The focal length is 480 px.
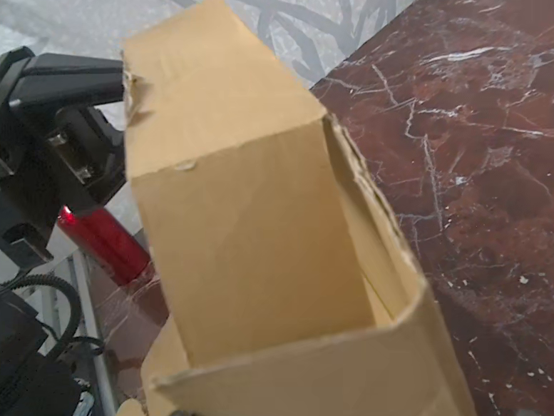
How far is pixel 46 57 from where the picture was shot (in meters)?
0.253

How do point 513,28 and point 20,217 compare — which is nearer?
point 20,217

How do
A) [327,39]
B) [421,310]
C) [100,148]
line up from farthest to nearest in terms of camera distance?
[327,39]
[100,148]
[421,310]

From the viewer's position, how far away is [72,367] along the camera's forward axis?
536mm

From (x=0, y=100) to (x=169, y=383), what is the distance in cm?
17.5

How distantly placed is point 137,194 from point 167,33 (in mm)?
119

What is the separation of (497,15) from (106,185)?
560mm

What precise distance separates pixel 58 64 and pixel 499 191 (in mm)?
332

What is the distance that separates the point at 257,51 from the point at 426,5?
67.7cm

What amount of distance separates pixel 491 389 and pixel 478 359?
0.068ft

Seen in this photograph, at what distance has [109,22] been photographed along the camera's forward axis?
0.690 meters

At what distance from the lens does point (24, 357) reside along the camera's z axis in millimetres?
424

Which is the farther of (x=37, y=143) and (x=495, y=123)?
(x=495, y=123)

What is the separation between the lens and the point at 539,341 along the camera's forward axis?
0.954ft

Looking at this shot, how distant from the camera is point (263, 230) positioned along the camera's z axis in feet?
0.378

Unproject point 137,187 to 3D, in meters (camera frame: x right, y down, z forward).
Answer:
(-0.029, -0.005, 0.111)

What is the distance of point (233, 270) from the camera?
0.385 ft

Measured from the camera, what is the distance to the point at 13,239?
240 mm

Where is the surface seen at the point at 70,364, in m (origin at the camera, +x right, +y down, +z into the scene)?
(-0.201, 0.143, 0.542)

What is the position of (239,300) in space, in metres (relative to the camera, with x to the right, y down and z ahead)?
(-0.008, 0.020, 0.119)

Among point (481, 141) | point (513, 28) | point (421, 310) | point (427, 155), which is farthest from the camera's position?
point (513, 28)

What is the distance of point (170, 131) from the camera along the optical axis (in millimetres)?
126
